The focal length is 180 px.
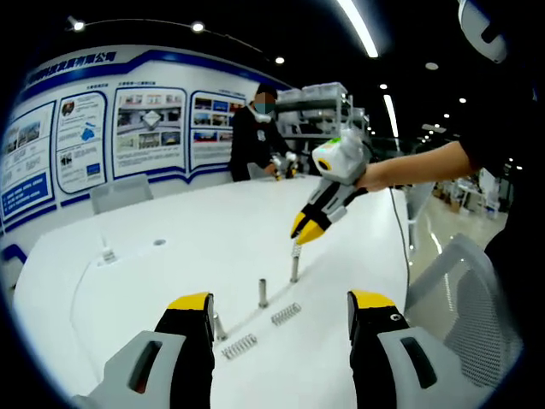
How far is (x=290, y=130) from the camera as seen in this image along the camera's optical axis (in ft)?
8.259

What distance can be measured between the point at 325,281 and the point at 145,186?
3.777 feet

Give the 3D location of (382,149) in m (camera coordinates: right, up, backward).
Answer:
(2.968, 1.526, -4.129)

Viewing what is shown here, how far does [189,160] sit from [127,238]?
1.927 meters

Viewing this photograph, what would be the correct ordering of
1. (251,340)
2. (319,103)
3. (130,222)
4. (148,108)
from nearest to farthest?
(251,340) → (130,222) → (148,108) → (319,103)

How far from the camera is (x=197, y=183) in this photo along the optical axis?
7.626ft

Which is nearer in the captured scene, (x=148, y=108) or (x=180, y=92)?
(x=148, y=108)

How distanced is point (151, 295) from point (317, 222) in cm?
34.1

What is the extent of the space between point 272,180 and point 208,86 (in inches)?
70.40

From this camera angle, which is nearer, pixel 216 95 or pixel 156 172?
pixel 156 172

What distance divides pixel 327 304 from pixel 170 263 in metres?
0.354

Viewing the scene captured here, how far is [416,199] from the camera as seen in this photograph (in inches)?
35.44

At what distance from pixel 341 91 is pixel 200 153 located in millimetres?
2117

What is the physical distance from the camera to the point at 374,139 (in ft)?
13.651

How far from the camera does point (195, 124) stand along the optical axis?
2.072 meters

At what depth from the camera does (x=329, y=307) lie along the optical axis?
0.868ft

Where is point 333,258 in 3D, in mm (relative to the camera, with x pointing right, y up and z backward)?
(148, -133, -412)

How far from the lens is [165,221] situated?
2.006 feet

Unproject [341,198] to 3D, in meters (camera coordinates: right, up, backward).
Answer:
(0.110, 0.011, -0.274)

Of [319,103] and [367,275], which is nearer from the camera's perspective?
[367,275]

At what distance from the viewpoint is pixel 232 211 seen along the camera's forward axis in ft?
2.387

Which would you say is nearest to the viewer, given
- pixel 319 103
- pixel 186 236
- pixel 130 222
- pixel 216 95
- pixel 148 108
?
pixel 186 236

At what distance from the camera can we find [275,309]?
0.877ft
